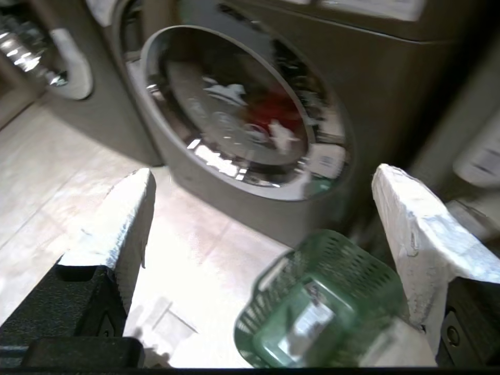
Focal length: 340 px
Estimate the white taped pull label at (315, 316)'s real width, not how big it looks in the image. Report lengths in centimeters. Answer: 7.9
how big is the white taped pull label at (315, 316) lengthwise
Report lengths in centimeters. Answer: 18.7
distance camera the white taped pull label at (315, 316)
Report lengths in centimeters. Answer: 102.7
